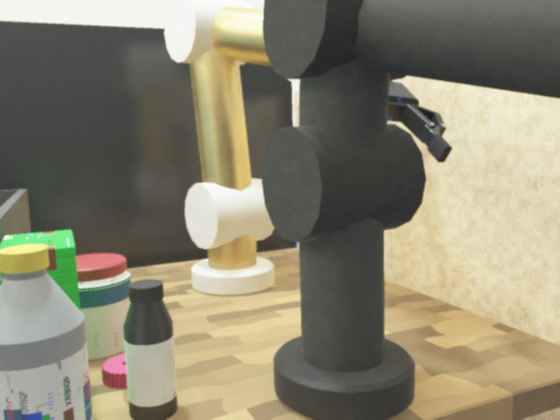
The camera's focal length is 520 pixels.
1. Where along the depth axis is the bottle at 32,345, counting from the camera?
a: 310 millimetres
b: 480 millimetres
c: 201 millimetres
a
2. Work out how far point 307,214 is from the bottle at 32,345.
a: 421 millimetres
b: 222 millimetres
c: 62 millimetres
d: 117 millimetres
b
3. Given 700 millimetres, is point 461,5 nearer the camera than that?
a: Yes
b: No
a
4. Which is closer to where the photo was taken from, point 544,267 or point 150,38?
a: point 544,267
b: point 150,38
a
5. Between point 212,33 and point 293,323, what's closest to the camera?
a: point 293,323
b: point 212,33
a
6. Give the depth of point 314,220 relative to the camera.
a: 413 millimetres
b: 223 millimetres
a
